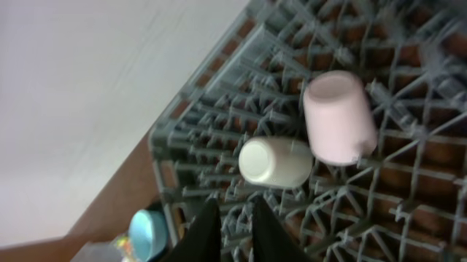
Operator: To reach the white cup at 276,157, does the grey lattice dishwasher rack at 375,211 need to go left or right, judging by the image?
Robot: left
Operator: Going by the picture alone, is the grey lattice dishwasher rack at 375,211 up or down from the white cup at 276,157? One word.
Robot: down
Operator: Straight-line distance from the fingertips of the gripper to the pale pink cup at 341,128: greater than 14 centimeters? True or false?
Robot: true
